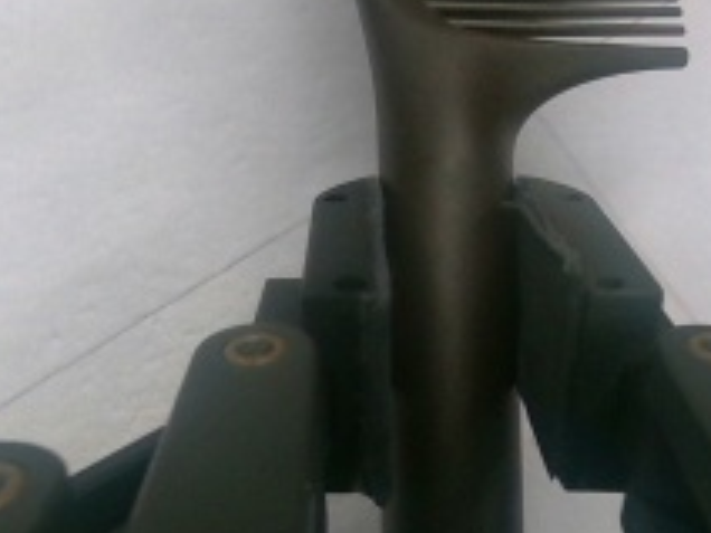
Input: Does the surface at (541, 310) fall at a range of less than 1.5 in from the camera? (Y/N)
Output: N.
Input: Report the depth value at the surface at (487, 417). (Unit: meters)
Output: Somewhere near 0.095 m.
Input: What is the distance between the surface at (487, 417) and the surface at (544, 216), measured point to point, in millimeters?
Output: My estimate is 28 mm.
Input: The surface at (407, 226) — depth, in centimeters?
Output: About 10.0 cm from the camera.
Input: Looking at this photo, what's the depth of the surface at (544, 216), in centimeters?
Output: Looks like 9.8 cm.
